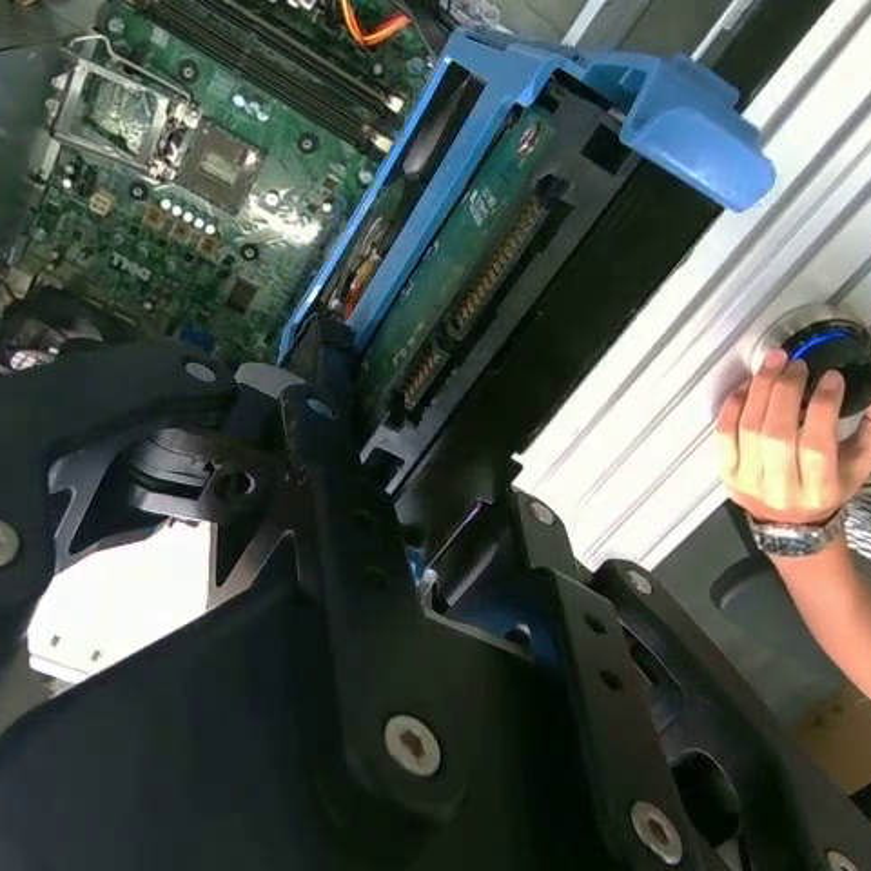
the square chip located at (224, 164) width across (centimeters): 4.0
